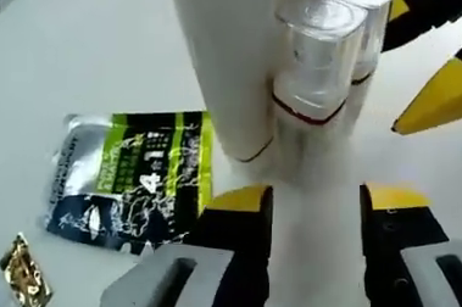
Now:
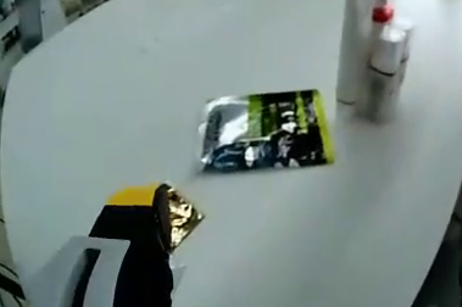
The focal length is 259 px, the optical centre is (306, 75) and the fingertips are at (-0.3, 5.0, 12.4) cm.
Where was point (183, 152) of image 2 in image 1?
[36, 195]
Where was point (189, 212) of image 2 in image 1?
[40, 281]
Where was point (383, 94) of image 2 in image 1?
[310, 149]
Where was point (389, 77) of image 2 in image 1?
[317, 124]
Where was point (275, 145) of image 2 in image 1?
[127, 212]
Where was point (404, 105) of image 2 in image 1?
[359, 154]
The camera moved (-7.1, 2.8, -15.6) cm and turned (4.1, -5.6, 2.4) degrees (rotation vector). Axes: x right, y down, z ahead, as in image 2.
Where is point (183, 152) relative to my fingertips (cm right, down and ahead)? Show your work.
In image 1: (36, 195)
Lens distortion: too large to triangulate
Depth by eye: about 27.8 cm
Right of the camera: about -14.9 cm
Down from the camera: about 9.3 cm
Offset = (right, down, depth) - fingertips = (-14.9, 9.3, 27.8) - (-0.3, 5.0, 12.4) = (-14.6, 4.3, 15.4) cm
Between the fingers? no
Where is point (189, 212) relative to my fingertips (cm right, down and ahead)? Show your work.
In image 1: (40, 281)
Lens distortion: too large to triangulate
Depth by eye: about 21.9 cm
Right of the camera: about -12.0 cm
Down from the camera: about 14.1 cm
Offset = (right, down, depth) - fingertips = (-12.0, 14.1, 21.9) - (-0.3, 5.0, 12.4) = (-11.7, 9.1, 9.5) cm
Between the fingers? no
